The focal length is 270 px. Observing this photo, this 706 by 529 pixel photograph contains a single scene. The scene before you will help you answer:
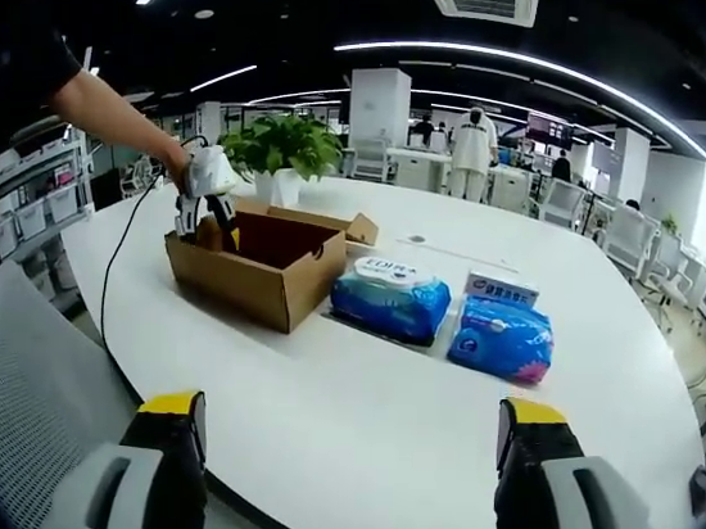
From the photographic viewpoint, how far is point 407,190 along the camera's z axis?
1.130m

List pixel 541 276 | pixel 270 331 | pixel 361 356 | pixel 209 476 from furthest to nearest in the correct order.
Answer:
pixel 541 276 > pixel 270 331 > pixel 361 356 > pixel 209 476

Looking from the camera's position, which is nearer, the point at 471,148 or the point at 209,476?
the point at 209,476

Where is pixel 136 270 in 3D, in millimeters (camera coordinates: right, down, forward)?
(-475, 8, 457)

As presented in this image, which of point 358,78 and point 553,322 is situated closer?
point 553,322

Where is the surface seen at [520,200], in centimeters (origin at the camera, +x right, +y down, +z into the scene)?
(196.5, -76.2, 269.2)

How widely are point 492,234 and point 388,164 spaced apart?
290.6 centimetres

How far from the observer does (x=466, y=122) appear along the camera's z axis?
2301mm

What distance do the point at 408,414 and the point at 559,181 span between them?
9.819 feet

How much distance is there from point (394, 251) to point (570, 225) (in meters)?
2.893

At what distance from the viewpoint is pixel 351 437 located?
213 mm

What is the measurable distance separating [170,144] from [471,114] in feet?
9.070

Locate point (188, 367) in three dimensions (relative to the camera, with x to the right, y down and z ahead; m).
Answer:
(-0.198, 0.122, 0.264)

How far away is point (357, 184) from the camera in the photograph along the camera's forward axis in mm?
1212

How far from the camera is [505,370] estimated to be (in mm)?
268

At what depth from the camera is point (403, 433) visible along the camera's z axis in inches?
8.53

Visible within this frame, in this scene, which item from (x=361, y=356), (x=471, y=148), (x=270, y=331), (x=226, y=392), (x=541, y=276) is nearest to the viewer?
(x=226, y=392)

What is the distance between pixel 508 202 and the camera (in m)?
2.762

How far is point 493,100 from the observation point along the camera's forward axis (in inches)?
184.86

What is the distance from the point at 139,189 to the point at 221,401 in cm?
581.5

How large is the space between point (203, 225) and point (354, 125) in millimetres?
5593

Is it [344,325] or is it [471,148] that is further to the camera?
[471,148]

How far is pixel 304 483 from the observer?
0.167 m
